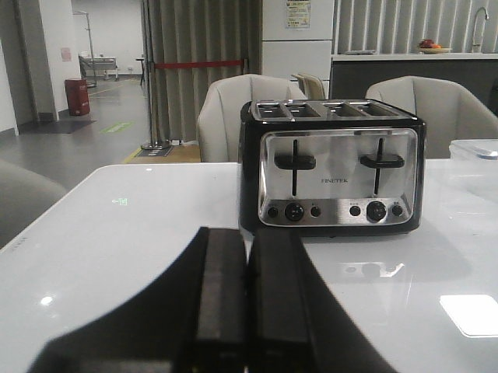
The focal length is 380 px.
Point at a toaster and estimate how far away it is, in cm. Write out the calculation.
Position in the image: (332, 167)
Opposite edges: (240, 167), (423, 167)
Size in pixels = 423 - 240 = 183 px
True size ≈ 25.2 cm
Distance from the camera = focal length × true size / size in pixels = 380 × 25.2 / 183 = 52.3 cm
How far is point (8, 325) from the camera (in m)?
0.394
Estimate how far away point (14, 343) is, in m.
0.367
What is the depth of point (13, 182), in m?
0.692
